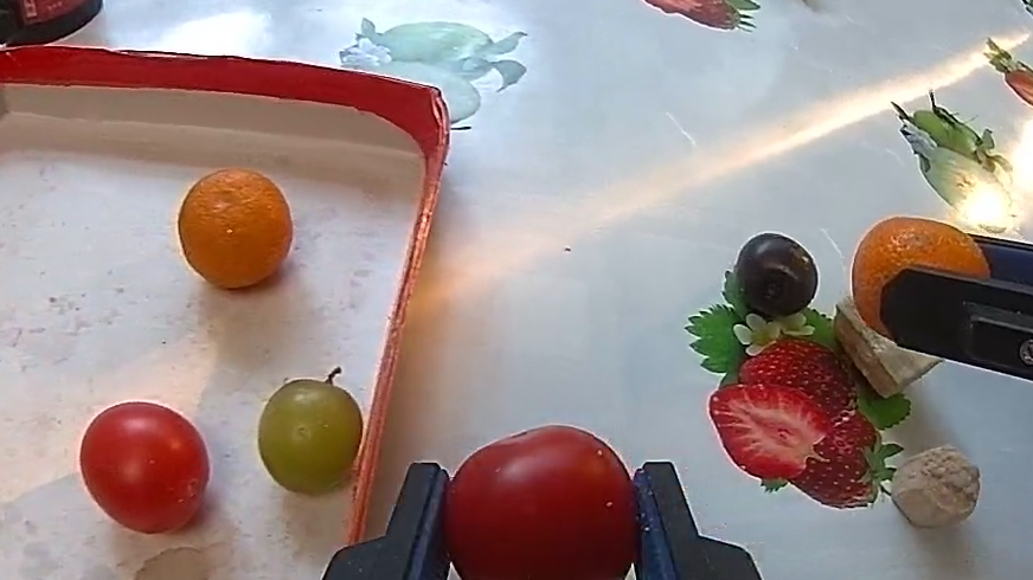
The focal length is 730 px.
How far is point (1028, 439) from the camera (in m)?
0.222
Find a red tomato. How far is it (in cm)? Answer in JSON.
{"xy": [538, 510], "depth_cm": 10.5}
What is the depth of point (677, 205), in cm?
26.4
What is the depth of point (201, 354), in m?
0.193
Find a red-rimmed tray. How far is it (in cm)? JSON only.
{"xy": [18, 217], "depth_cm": 21.1}
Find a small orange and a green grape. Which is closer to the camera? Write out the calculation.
Small orange: at (235, 217), depth ≈ 19.0 cm
Green grape: at (308, 425), depth ≈ 16.4 cm
Compare the depths: 16.4 < 19.0
Closer: green grape
